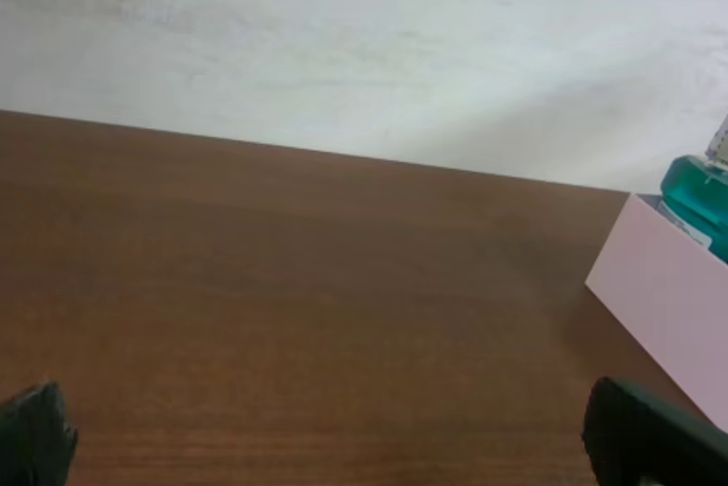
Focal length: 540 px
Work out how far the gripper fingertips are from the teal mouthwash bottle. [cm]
39.3 cm.
